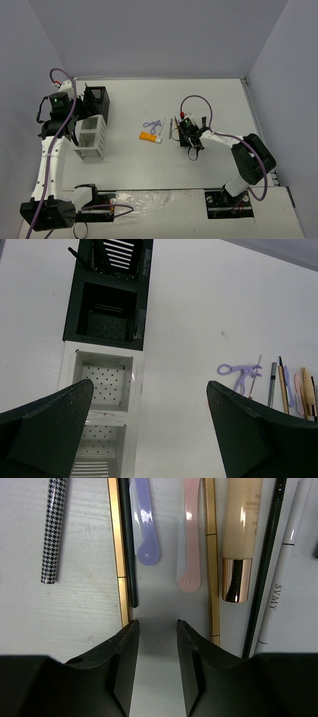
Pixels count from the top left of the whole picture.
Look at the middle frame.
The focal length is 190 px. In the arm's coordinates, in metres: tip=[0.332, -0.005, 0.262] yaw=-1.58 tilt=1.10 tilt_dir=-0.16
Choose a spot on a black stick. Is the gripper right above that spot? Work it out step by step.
Black stick: pixel (78, 257)
Where the gripper would land: (127, 390)
Offset right in the picture ≈ -0.074 m
Offset up in the picture ≈ 0.166 m
Picture right, in the arm's axes = (cos(yaw), sin(yaw)) = (cos(-1.58), sin(-1.58)) = (-0.009, -1.000)
Picture up, in the arm's axes = (-sin(yaw), cos(yaw)) = (1.000, -0.009)
Move = offset right × picture right + offset up × picture up = -0.074 × (-0.009, -1.000) + 0.166 × (1.000, -0.009) = (0.167, 0.073) m
New position = tip + move = (0.332, -0.005) + (0.167, 0.073) = (0.499, 0.068) m
Length of the move = √(0.167² + 0.073²) = 0.182 m
Lined up (within 0.02 m)? 0.182 ≥ 0.02, so no
